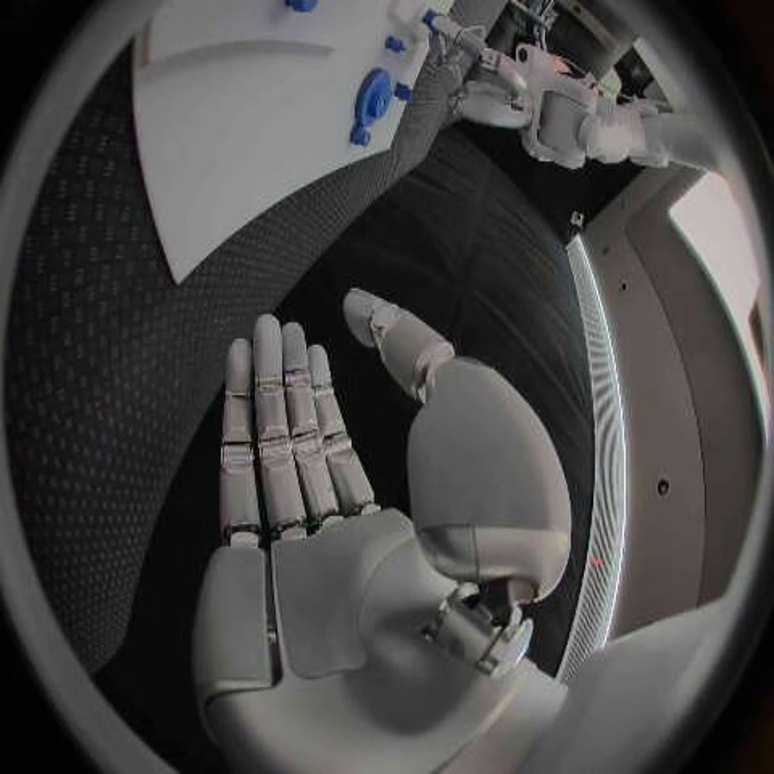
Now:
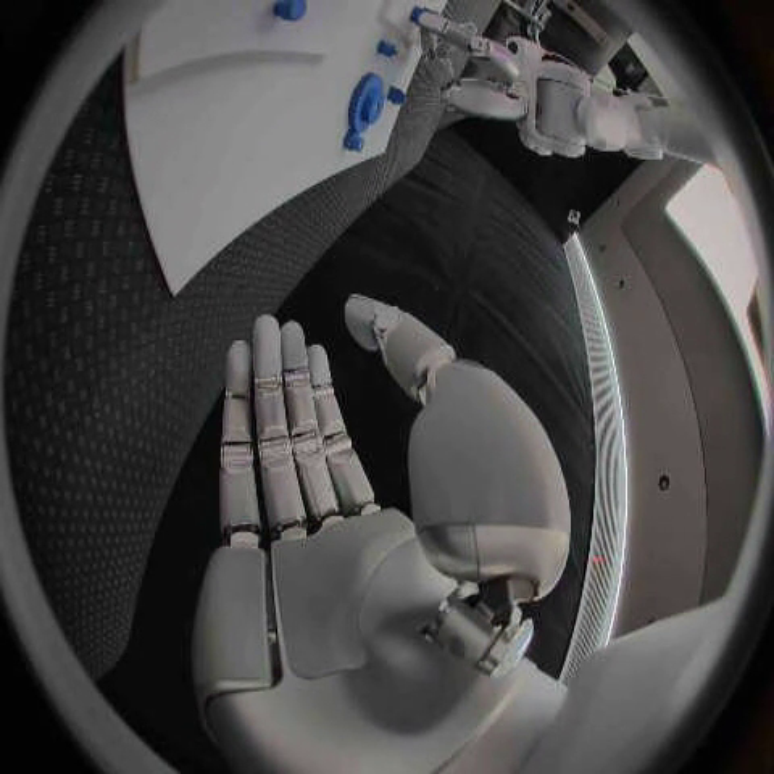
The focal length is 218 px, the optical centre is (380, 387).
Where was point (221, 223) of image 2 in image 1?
[226, 212]
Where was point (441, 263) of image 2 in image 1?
[443, 261]
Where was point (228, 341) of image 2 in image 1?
[229, 334]
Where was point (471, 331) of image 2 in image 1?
[473, 329]
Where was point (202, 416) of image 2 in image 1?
[203, 408]
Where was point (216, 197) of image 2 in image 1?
[222, 186]
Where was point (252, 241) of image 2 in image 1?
[256, 232]
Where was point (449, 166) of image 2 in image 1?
[452, 164]
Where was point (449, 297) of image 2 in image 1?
[450, 295]
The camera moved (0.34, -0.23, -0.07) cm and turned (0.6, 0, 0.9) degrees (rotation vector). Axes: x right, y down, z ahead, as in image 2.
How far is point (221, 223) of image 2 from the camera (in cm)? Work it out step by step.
In image 1: (226, 212)
Lens distortion: too large to triangulate
Depth by eye ≈ 11.7 cm
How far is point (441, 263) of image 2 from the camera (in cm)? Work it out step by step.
In image 1: (443, 261)
Lens distortion: too large to triangulate
Depth by eye ≈ 109.2 cm
